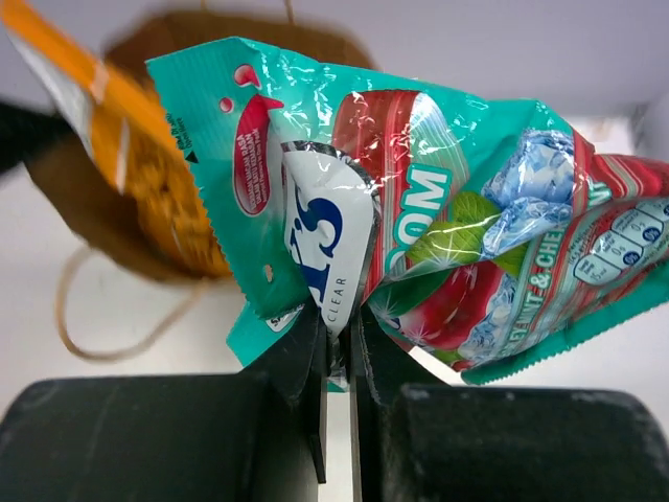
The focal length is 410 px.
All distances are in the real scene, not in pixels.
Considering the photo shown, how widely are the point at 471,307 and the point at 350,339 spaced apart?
4.6 cm

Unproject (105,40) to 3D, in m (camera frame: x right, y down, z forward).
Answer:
(-0.314, -0.287, 0.536)

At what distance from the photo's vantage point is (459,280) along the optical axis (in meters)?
0.125

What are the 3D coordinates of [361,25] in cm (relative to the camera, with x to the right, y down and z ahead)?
(2.3, -29.2, 51.3)

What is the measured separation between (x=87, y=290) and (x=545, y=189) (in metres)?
0.645

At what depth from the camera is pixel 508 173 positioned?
0.106 meters

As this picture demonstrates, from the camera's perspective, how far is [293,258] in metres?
0.121

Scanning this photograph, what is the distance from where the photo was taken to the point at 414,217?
0.327ft

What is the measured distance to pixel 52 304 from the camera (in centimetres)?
58.2

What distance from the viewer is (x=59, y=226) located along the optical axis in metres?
0.626

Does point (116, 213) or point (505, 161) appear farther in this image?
point (116, 213)

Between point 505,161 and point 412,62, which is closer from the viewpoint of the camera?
point 505,161

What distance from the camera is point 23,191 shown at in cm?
64.8

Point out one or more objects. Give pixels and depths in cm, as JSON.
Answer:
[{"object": "teal packet", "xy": [418, 199], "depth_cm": 9.8}]

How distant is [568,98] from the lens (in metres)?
0.625

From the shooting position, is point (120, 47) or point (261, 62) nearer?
point (261, 62)

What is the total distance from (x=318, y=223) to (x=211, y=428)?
0.227 ft

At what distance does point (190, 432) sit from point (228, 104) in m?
0.079
